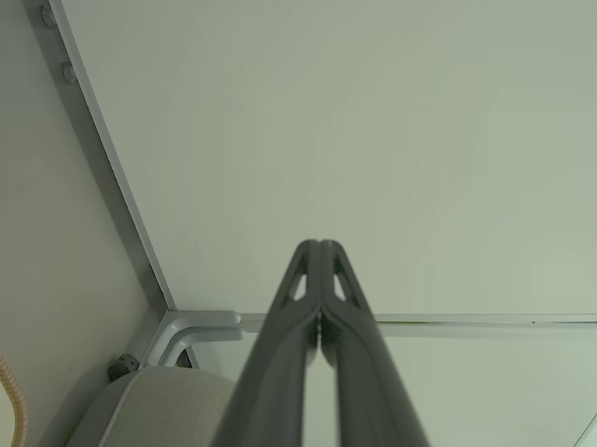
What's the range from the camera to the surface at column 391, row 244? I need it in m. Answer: About 0.774 m
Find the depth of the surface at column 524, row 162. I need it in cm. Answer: About 63.8 cm
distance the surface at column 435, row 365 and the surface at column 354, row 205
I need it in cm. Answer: About 53.5 cm
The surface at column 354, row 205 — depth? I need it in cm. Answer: About 73.0 cm
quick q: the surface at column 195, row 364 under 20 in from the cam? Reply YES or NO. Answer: NO
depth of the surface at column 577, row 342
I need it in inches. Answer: About 34.2 in
